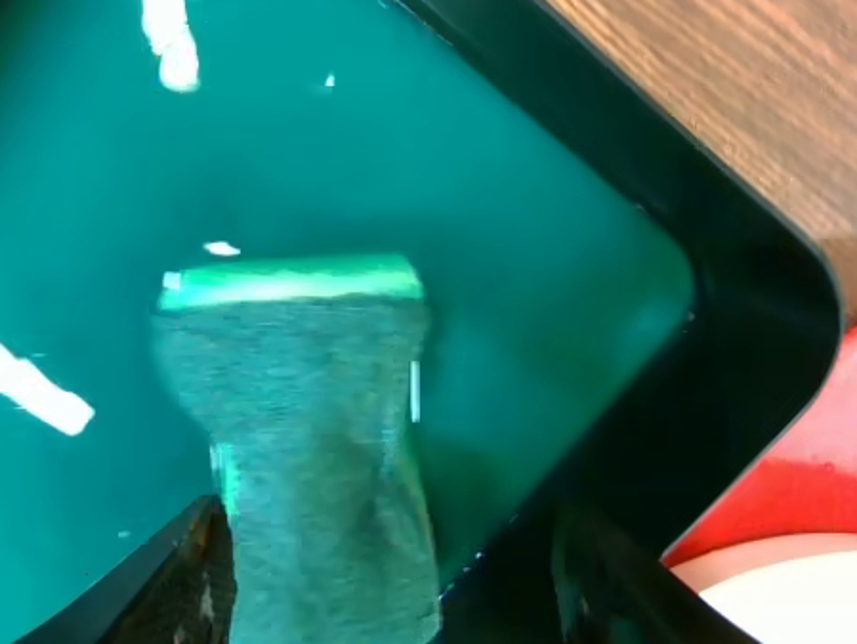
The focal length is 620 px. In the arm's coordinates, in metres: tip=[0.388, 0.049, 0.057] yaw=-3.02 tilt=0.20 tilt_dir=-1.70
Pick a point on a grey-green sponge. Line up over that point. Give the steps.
Grey-green sponge: pixel (298, 383)
Spot straight below the gripper: (381, 415)
Offset right in the picture ≈ -0.017 m
Offset up in the picture ≈ 0.008 m
Picture right, in the arm's axes = (cos(yaw), sin(yaw)) = (cos(-3.02), sin(-3.02)) = (-0.993, -0.121)
Picture up, in the arm's axes = (-sin(yaw), cos(yaw)) = (0.121, -0.993)
Move = offset right × picture right + offset up × picture up = -0.017 × (-0.993, -0.121) + 0.008 × (0.121, -0.993) = (0.018, -0.006) m
Target = tip + move = (0.388, 0.049) + (0.018, -0.006) = (0.406, 0.043) m
Distance to move = √(0.018² + (-0.006)²) = 0.019 m
Lined up to begin with (within 0.02 m)? 0.019 < 0.02, so yes
